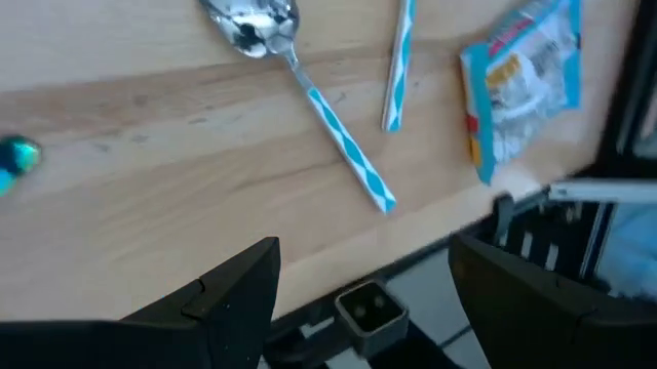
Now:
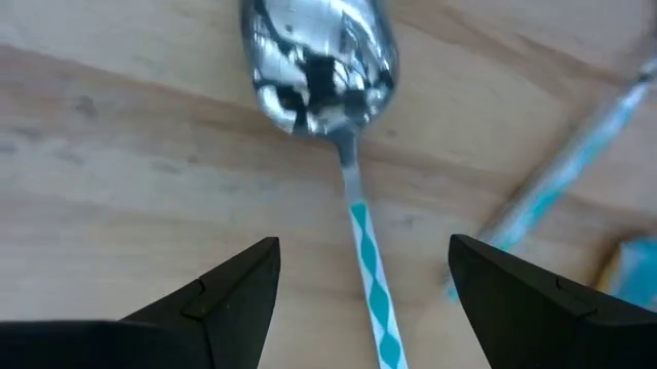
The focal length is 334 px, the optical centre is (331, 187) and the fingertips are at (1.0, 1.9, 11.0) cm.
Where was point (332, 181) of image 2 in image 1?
[288, 89]
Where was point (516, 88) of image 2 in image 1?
out of view
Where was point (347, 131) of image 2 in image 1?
[286, 49]
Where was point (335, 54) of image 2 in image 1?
[258, 10]
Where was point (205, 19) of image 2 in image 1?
[183, 19]
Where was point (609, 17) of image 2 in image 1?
out of view
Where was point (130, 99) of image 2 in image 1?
[161, 86]
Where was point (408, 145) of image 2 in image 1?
[319, 48]
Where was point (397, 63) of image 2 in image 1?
[294, 2]
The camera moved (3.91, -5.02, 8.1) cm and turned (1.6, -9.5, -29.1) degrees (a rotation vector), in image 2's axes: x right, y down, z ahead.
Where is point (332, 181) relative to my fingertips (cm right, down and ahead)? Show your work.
Same point in image 1: (288, 89)
Lens distortion: small
With the camera's turn undone = (288, 89) rotated by (-1.6, 9.5, 29.1) degrees = (392, 104)
Disparity in y = 104 - 181 = -77 px
Pixels from centre = 104 - 187 = -83 px
Depth = (focal length × move down - pixels from centre × move ahead) / disparity = (334 × (-5.02) - (-83) × 8.1) / (-77) = (-1676.68 - (-672.3)) / (-77) = -1004.38 / (-77) = 13.0 cm
Right of the camera = (x - centre x) × depth / focal length = (332 - 331) × 13.0 / 334 = 0.0 cm
Down from the camera = (y - centre y) × depth / focal length = (181 - 187) × 13.0 / 334 = -0.2 cm
Offset = (right, down, depth) - fingertips = (0.0, -0.2, 13.0) - (1.0, 1.9, 11.0) = (-1.0, -2.1, 2.0) cm
Would the fingertips close on that exact spot? no
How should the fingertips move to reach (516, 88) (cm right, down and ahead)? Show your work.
Same point in image 1: out of view, so can't triangulate
Depth by eye ≈ 12.0 cm
Right of the camera ≈ 6.8 cm
Down from the camera ≈ -3.6 cm
Offset = (right, down, depth) - fingertips = (6.8, -3.6, 12.0) - (1.0, 1.9, 11.0) = (5.8, -5.5, 1.0) cm
Would the fingertips close on that exact spot? no
